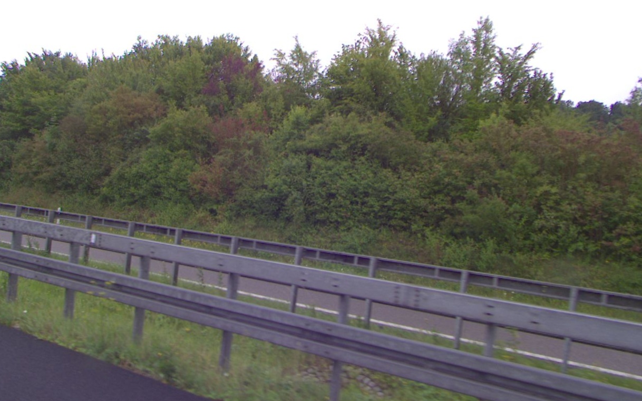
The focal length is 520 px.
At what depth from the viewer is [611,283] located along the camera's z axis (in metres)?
18.0

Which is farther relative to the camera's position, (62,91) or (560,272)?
(62,91)

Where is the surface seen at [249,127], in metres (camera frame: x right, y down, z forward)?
(-3.92, -3.80, 28.13)

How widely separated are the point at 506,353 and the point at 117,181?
87.1ft

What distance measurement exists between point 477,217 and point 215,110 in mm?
19080

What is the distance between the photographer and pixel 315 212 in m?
24.3

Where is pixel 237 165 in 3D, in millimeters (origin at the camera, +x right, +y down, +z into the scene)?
(-4381, -1748, 27143)

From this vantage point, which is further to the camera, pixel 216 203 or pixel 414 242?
pixel 216 203

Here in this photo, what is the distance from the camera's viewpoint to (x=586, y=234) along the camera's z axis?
2072cm

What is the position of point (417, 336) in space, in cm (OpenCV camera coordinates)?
(145, 199, 790)

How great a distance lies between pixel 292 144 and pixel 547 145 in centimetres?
1123

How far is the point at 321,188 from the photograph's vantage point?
2402cm

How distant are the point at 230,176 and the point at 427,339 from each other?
20.5 metres

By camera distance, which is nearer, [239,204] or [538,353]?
[538,353]

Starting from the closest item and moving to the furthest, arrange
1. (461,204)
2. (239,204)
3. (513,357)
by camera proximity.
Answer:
(513,357) < (461,204) < (239,204)

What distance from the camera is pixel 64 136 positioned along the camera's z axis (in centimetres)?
3212

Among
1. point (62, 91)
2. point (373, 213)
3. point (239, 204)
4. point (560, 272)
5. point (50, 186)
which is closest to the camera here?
point (560, 272)

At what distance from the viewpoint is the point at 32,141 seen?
37945mm

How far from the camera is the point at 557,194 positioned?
20342 mm

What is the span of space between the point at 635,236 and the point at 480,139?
720 centimetres

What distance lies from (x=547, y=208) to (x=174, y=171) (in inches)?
716

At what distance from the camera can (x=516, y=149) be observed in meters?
20.5

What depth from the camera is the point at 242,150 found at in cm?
2683
